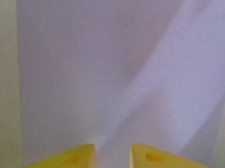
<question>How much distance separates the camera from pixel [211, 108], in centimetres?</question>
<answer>14.1 cm.</answer>
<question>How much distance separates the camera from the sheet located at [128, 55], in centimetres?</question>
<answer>9.6 cm.</answer>
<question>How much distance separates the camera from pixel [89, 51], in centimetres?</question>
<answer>8.6 cm.</answer>
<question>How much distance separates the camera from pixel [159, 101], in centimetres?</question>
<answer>11.5 cm.</answer>
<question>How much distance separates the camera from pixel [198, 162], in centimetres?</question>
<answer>15.5 cm.</answer>
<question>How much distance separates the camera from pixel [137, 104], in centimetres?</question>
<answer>10.9 cm.</answer>
